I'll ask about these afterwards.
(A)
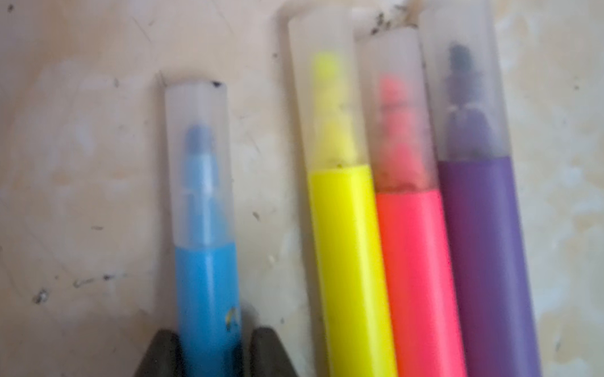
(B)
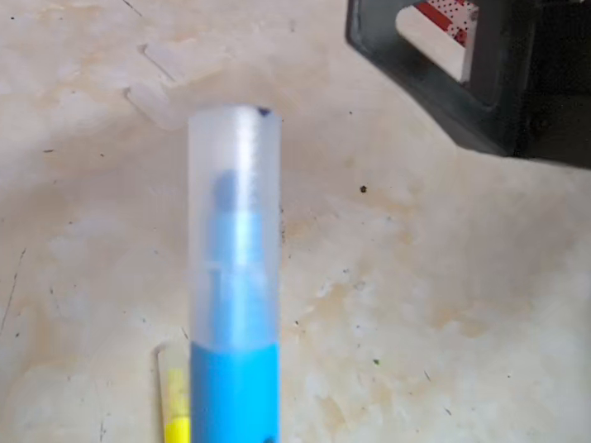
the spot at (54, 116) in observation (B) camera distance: 36.1 centimetres
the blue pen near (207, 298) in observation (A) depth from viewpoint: 8.8 centimetres
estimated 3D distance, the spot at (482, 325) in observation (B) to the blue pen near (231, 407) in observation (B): 35.8 centimetres
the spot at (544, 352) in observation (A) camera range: 12.3 centimetres
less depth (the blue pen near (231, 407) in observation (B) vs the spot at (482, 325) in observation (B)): the blue pen near (231, 407) in observation (B)
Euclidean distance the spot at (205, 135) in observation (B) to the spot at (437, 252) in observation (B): 37.5 centimetres
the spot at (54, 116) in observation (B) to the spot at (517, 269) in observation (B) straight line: 36.2 centimetres
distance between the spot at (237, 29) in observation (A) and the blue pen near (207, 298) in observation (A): 6.3 centimetres
